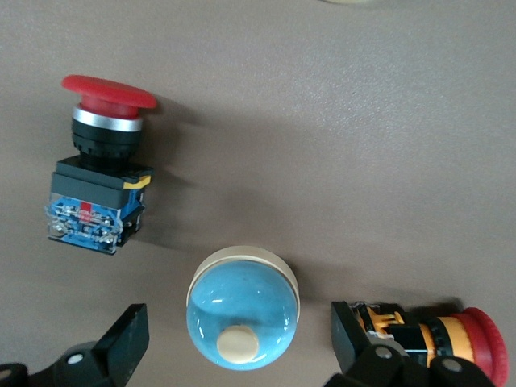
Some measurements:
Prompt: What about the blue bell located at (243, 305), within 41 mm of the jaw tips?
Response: yes

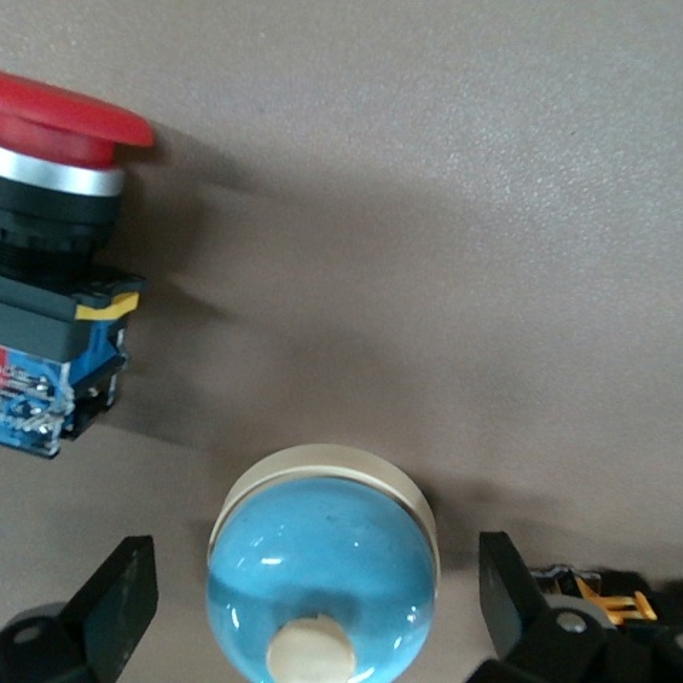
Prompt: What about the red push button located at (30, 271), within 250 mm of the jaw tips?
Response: yes

